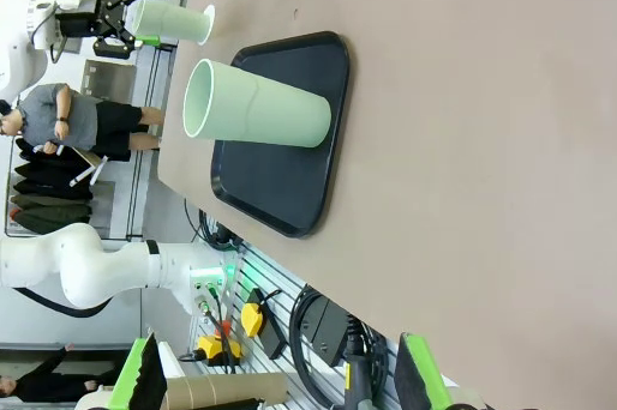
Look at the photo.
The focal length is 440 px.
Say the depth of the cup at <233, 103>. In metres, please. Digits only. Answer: 0.431
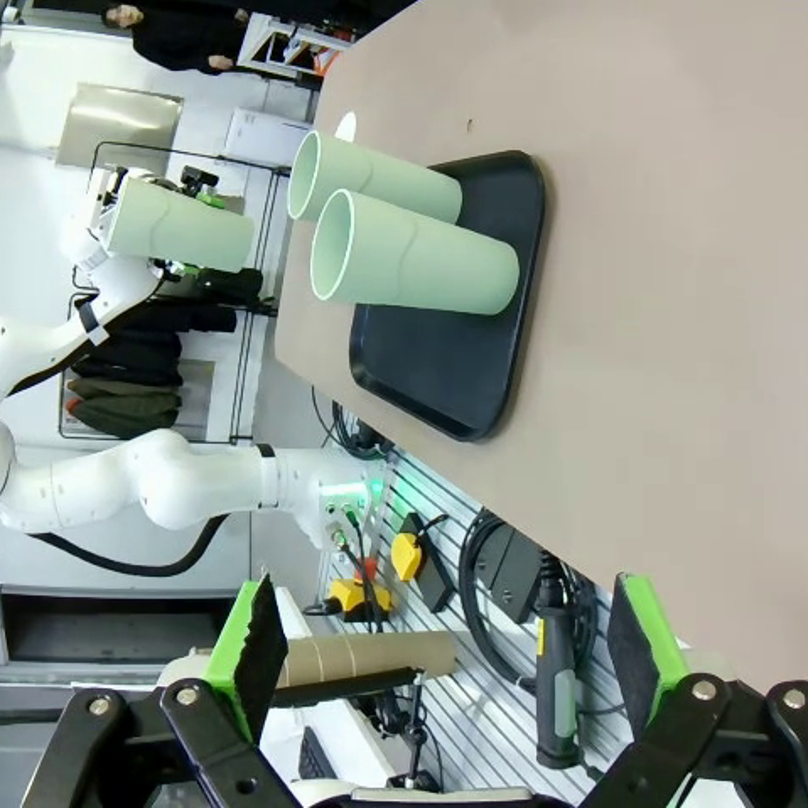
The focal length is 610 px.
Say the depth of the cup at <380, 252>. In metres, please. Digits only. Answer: 0.432
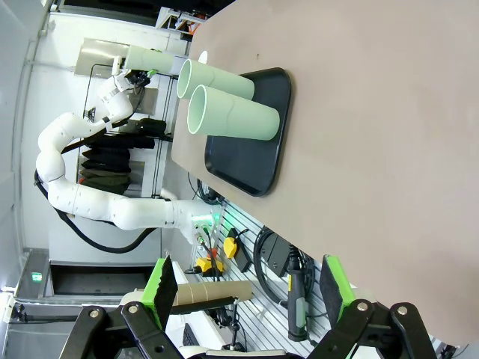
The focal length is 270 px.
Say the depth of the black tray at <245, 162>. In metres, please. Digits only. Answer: 0.612
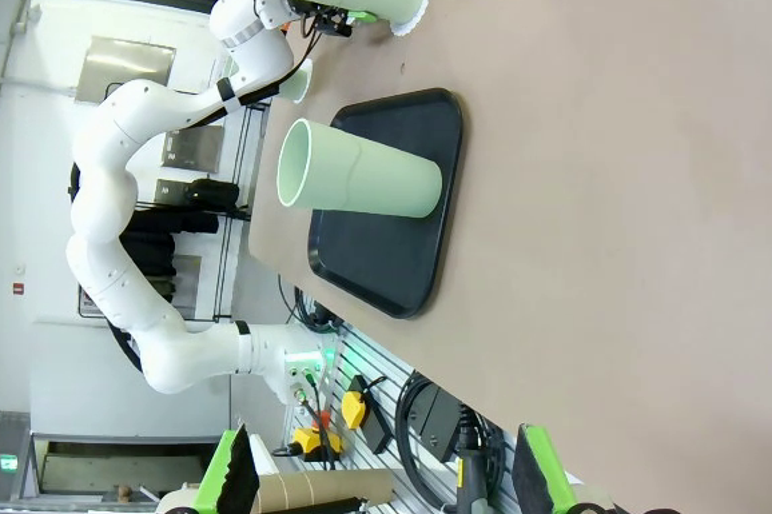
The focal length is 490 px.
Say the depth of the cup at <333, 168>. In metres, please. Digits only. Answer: 0.431
